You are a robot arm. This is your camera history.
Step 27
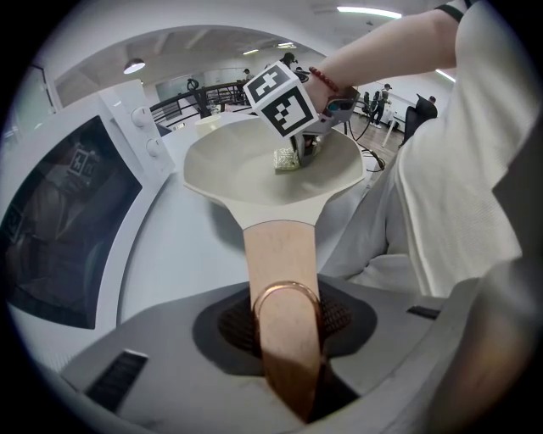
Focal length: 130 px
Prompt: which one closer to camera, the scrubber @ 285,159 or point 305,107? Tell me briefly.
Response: point 305,107

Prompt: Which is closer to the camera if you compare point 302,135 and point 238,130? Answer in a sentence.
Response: That's point 302,135.

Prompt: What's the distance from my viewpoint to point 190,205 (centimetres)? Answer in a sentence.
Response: The camera is 21.9cm from point 190,205.

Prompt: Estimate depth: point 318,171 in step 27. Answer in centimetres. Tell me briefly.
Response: About 24.8cm.

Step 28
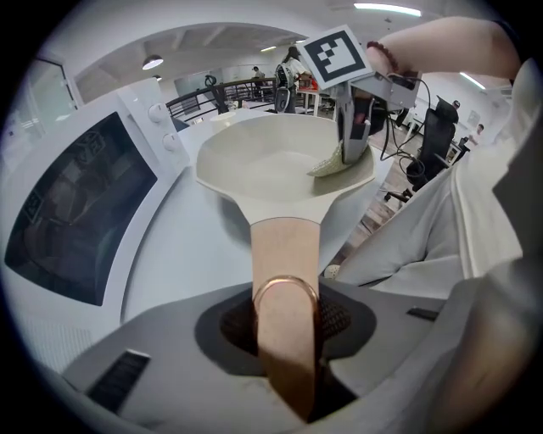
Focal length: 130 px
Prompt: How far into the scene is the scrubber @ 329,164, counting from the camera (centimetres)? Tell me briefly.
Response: 20.2cm from the camera.

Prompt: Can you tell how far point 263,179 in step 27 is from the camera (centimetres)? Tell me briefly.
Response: Looks like 26.3cm.

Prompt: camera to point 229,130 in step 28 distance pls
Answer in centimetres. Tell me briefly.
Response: About 23.2cm.

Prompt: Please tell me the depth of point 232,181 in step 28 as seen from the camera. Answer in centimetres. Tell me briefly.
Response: 22.9cm from the camera.

